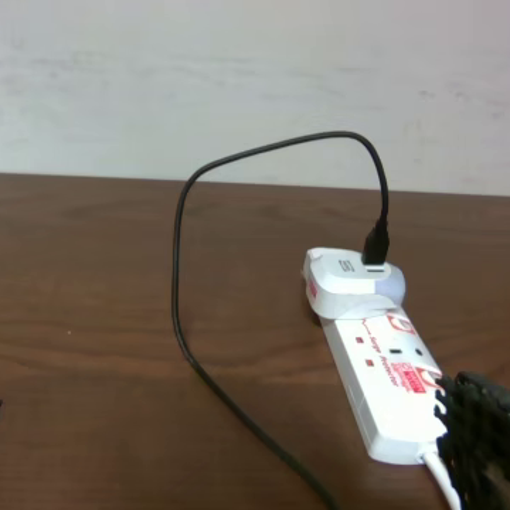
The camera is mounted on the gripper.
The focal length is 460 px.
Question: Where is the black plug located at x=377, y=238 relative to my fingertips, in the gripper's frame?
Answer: Right 12.9 cm, down 6.4 cm and forward 25.1 cm.

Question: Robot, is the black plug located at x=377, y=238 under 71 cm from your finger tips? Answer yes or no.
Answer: Yes.

